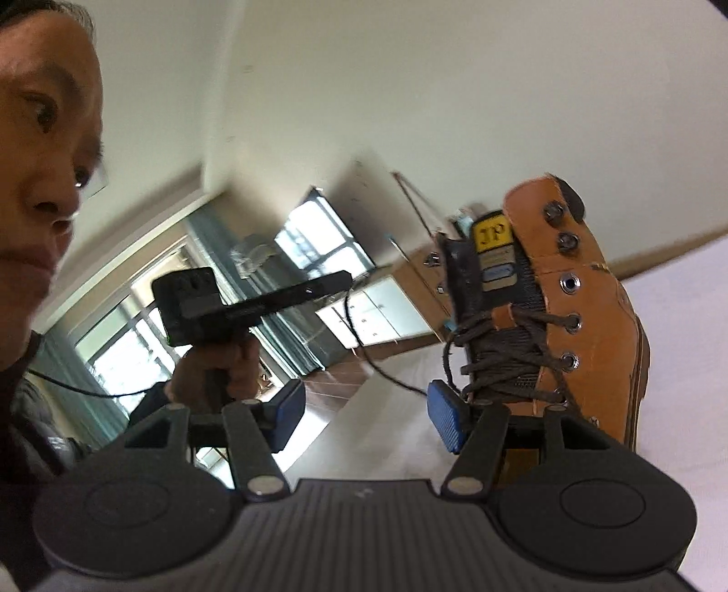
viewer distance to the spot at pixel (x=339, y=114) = 1.79 metres.
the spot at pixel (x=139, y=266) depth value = 3.09 metres.
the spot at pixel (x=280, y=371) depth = 3.85 metres.
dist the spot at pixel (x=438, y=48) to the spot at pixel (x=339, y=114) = 0.81 metres.
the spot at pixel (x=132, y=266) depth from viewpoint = 3.04 metres.
